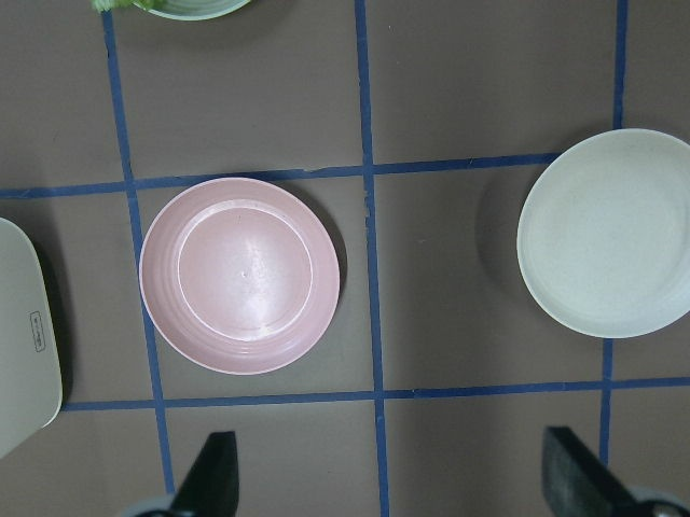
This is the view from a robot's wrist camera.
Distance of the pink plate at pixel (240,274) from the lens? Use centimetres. 52
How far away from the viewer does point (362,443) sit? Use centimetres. 56
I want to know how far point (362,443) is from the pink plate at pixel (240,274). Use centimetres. 23
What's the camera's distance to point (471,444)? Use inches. 22
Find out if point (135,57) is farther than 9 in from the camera Yes
